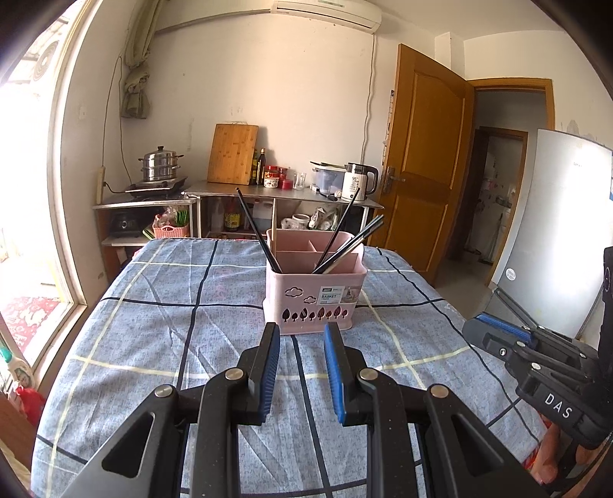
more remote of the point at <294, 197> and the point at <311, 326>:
the point at <294, 197>
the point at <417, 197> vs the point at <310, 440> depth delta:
4ft
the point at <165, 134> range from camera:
4ft
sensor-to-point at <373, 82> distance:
4ft
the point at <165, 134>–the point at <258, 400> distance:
6ft
